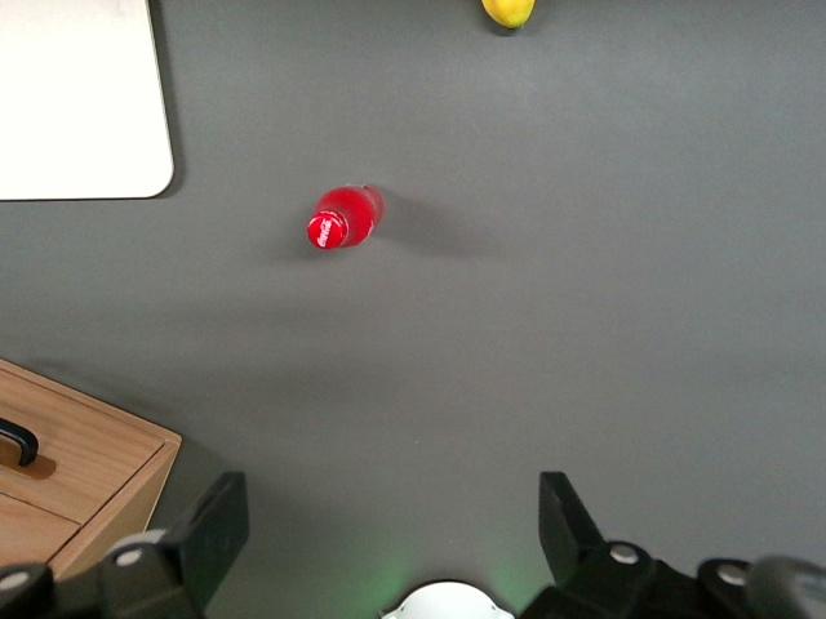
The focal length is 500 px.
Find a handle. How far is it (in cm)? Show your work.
Pixel: (27, 441)
Edge pixels: (8, 420), (33, 460)
Span in the image = √((33 − 8)² + (460 − 420)²) = 47 px
Physical span ≈ 4.7 cm
Depth = focal length × physical span ÷ span in the image = 500 × 4.7 ÷ 47 = 50.0 cm
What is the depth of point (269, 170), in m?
0.533
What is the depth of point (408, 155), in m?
0.530
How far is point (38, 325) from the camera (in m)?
0.582
